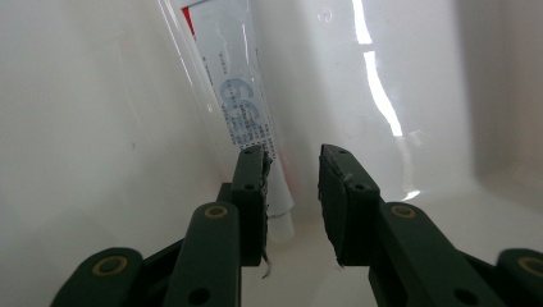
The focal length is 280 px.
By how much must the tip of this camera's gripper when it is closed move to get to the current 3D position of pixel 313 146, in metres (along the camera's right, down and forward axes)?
(0.014, -0.010, 0.039)

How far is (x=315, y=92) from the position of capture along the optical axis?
14.2 cm

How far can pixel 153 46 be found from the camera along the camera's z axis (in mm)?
138

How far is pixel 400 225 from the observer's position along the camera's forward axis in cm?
6.6

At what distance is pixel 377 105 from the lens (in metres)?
0.14

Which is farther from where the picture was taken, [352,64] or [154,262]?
[352,64]

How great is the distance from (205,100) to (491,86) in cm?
14.2

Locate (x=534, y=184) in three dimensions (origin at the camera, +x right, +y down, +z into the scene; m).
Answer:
(0.138, 0.017, 0.145)

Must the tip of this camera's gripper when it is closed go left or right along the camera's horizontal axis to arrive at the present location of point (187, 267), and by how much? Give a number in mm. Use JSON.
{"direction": "left", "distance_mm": 25}

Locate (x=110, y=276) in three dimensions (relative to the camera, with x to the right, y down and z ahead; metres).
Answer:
(-0.031, 0.024, 0.054)

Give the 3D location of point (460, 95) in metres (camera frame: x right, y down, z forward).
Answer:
(0.093, -0.028, 0.136)

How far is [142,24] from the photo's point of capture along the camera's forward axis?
0.441 ft

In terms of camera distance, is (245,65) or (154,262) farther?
(245,65)

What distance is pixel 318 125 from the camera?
0.15m

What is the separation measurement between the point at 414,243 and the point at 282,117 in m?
0.10

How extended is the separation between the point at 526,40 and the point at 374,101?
0.227 feet

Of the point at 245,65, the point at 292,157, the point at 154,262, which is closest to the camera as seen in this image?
the point at 154,262

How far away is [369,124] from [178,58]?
104mm

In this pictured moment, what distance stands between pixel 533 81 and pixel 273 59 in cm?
12.2

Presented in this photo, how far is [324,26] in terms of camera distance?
0.13 metres

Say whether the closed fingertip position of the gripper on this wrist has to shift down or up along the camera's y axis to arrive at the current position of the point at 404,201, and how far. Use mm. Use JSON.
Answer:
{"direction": "down", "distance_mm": 20}

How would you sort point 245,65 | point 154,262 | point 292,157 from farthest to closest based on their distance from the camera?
1. point 292,157
2. point 245,65
3. point 154,262

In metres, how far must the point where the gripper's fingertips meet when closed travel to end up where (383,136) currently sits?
0.06

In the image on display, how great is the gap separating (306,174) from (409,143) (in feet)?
0.18

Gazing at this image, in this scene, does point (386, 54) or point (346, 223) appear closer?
point (346, 223)

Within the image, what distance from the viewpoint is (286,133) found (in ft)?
0.49

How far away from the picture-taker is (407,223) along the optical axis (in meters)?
0.07
